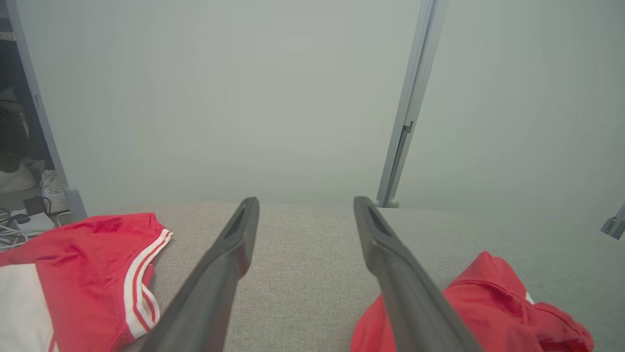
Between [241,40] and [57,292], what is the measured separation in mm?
587

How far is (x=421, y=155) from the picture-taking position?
0.751 meters

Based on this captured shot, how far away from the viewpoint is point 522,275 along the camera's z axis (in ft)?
1.054

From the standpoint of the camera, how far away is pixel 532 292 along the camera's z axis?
11.53 inches

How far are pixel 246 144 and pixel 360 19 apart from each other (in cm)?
43.3

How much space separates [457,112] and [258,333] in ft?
2.514

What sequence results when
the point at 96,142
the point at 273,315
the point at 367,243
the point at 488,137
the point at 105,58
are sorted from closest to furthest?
the point at 367,243, the point at 273,315, the point at 105,58, the point at 96,142, the point at 488,137

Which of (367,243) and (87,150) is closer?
(367,243)

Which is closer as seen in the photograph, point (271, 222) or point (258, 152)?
point (271, 222)

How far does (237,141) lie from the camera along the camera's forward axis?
0.672m

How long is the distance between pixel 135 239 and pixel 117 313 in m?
0.117

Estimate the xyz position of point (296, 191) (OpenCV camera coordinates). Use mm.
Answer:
(-49, 15, 753)

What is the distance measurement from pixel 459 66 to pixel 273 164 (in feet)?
1.932

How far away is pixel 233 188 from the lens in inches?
28.74

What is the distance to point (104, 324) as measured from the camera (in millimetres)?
187

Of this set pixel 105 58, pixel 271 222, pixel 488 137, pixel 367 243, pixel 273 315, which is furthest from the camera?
pixel 488 137

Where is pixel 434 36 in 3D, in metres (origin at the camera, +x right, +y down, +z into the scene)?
(0.319, -0.393, 0.611)

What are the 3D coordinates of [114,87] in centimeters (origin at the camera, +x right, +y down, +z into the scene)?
(-50.2, -25.2, 58.6)

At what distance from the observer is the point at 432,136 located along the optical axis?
0.726 meters

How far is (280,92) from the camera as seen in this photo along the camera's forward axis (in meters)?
0.630

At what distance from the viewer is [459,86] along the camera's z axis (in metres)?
0.667

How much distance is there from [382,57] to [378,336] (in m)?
0.639

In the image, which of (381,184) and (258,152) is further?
(381,184)
